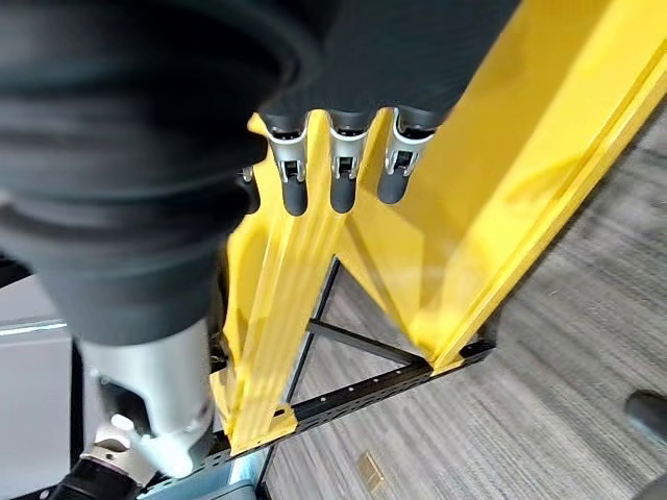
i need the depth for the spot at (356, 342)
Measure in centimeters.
60.8 centimeters
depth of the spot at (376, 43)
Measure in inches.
2.4 inches
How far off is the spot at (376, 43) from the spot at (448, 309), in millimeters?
541 millimeters
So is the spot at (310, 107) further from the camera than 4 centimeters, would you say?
yes
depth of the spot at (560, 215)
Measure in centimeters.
40.5 centimeters
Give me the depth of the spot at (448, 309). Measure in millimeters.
548 millimeters
